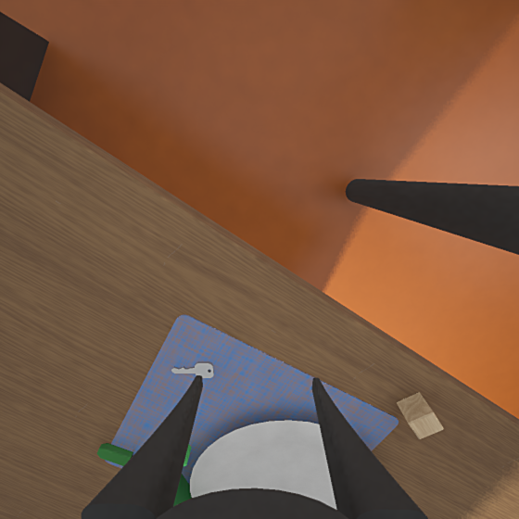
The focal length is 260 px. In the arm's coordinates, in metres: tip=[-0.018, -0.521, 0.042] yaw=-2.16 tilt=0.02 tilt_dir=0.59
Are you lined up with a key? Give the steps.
Key: at (197, 369)
Where the gripper would land: (261, 297)
Gap right in the picture ≈ -0.068 m
Gap up in the picture ≈ -0.086 m
Picture right, in the arm's axes = (cos(yaw), sin(yaw)) = (cos(-2.16), sin(-2.16)) = (-0.556, -0.831)
Picture up, in the arm's axes = (-sin(yaw), cos(yaw)) = (0.831, -0.556)
Move = gap right · picture right + gap up · picture up = -0.068 · (-0.556, -0.831) + (-0.086) · (0.831, -0.556) = (-0.034, 0.104) m
Goal = tip + move = (-0.018, -0.521) + (-0.034, 0.104) = (-0.052, -0.417) m
Length of the move = √((-0.034)² + 0.104²) = 0.109 m
Lined up (within 0.02 m)? 0.109 ≥ 0.02, so no
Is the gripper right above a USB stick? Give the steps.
USB stick: at (114, 454)
Where the gripper would land: (261, 297)
Gap right in the picture ≈ -0.176 m
Gap up in the picture ≈ -0.212 m
Picture right, in the arm's axes = (cos(yaw), sin(yaw)) = (cos(-2.16), sin(-2.16)) = (-0.556, -0.831)
Picture up, in the arm's axes = (-sin(yaw), cos(yaw)) = (0.831, -0.556)
Move = gap right · picture right + gap up · picture up = -0.176 · (-0.556, -0.831) + (-0.212) · (0.831, -0.556) = (-0.078, 0.264) m
Goal = tip + move = (-0.018, -0.521) + (-0.078, 0.264) = (-0.096, -0.257) m
Length of the move = √((-0.078)² + 0.264²) = 0.275 m
Lined up (within 0.02 m)? 0.275 ≥ 0.02, so no
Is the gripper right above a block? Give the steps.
Block: at (420, 415)
Where the gripper would land: (261, 297)
Gap right in the picture ≈ 0.167 m
Gap up in the picture ≈ -0.116 m
Picture right, in the arm's axes = (cos(yaw), sin(yaw)) = (cos(-2.16), sin(-2.16)) = (-0.556, -0.831)
Picture up, in the arm's axes = (-sin(yaw), cos(yaw)) = (0.831, -0.556)
Move = gap right · picture right + gap up · picture up = 0.167 · (-0.556, -0.831) + (-0.116) · (0.831, -0.556) = (-0.189, -0.074) m
Goal = tip + move = (-0.018, -0.521) + (-0.189, -0.074) = (-0.207, -0.595) m
Length of the move = √((-0.189)² + (-0.074)²) = 0.203 m
Lined up (within 0.02 m)? 0.203 ≥ 0.02, so no
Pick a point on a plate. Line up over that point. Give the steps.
Plate: at (267, 461)
Where the gripper would land: (261, 297)
Gap right in the picture ≈ 0.012 m
Gap up in the picture ≈ -0.220 m
Picture right, in the arm's axes = (cos(yaw), sin(yaw)) = (cos(-2.16), sin(-2.16)) = (-0.556, -0.831)
Picture up, in the arm's axes = (-sin(yaw), cos(yaw)) = (0.831, -0.556)
Move = gap right · picture right + gap up · picture up = 0.012 · (-0.556, -0.831) + (-0.220) · (0.831, -0.556) = (-0.189, 0.112) m
Goal = tip + move = (-0.018, -0.521) + (-0.189, 0.112) = (-0.207, -0.409) m
Length of the move = √((-0.189)² + 0.112²) = 0.220 m
Lined up to begin with (within 0.02 m)? 0.220 ≥ 0.02, so no
